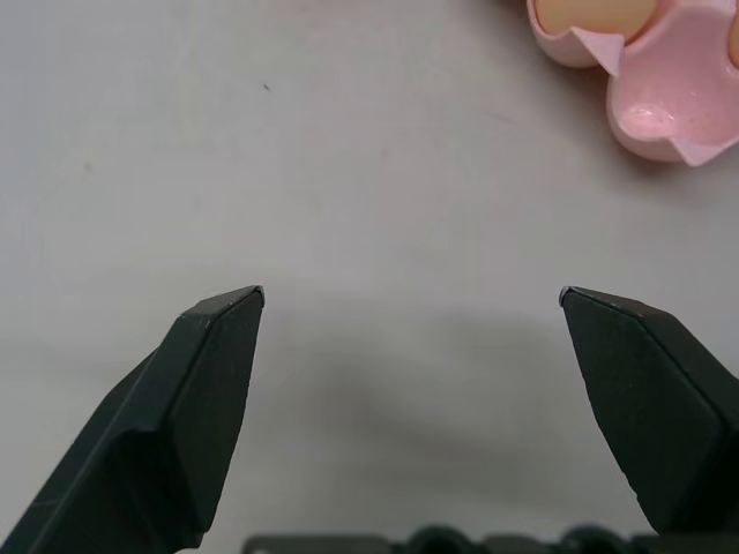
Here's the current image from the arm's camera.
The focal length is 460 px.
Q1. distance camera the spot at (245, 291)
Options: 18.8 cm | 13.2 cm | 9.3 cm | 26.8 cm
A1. 9.3 cm

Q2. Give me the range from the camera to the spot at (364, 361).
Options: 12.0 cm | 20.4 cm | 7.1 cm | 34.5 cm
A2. 12.0 cm

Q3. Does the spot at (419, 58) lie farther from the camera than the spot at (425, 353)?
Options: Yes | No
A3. Yes

